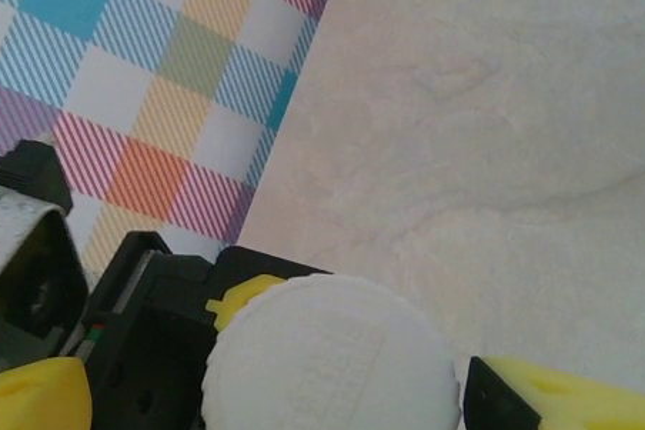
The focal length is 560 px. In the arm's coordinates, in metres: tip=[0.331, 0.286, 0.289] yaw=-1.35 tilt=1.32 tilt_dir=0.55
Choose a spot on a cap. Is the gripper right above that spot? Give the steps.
Cap: at (331, 402)
Going straight down, the gripper lands at: (277, 385)
Offset right in the image ~ 0.011 m
Offset up in the image ~ -0.006 m
Image right, in the arm's axes = (cos(yaw), sin(yaw)) = (cos(-1.35), sin(-1.35)) = (0.219, -0.976)
Image up, in the arm's axes = (-sin(yaw), cos(yaw)) = (0.976, 0.219)
Move = offset right * image right + offset up * image up = 0.011 * (0.219, -0.976) + (-0.006) * (0.976, 0.219) = (-0.003, -0.012) m
Goal = tip + move = (0.331, 0.286) + (-0.003, -0.012) = (0.328, 0.274) m
Distance to move = sqrt((-0.003)**2 + (-0.012)**2) = 0.012 m
Lined up (within 0.02 m)? 0.012 < 0.02, so yes
